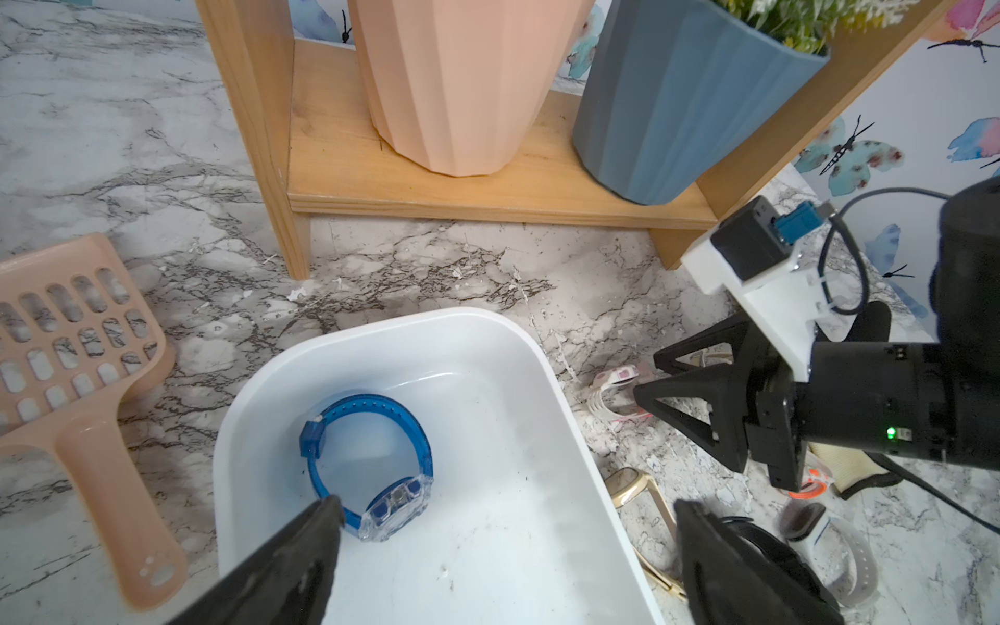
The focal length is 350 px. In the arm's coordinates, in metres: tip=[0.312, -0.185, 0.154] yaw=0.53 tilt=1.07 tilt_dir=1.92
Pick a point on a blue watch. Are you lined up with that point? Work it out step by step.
Blue watch: at (397, 504)
Going straight down, the gripper lands at: (434, 540)
Gap right in the image ≈ -0.026 m
Gap up in the image ≈ 0.014 m
Image right, in the arm's axes = (cos(yaw), sin(yaw)) = (cos(0.53), sin(0.53)) = (0.863, 0.506)
Image up, in the arm's axes = (-sin(yaw), cos(yaw)) = (-0.506, 0.863)
Move = gap right × image right + gap up × image up = -0.026 × (0.863, 0.506) + 0.014 × (-0.506, 0.863) = (-0.030, -0.001) m
New position = tip + move = (0.312, -0.185) + (-0.030, -0.001) = (0.282, -0.186) m
Length of the move = √((-0.030)² + (-0.001)²) = 0.030 m
Lined up (within 0.02 m)? 0.030 ≥ 0.02, so no
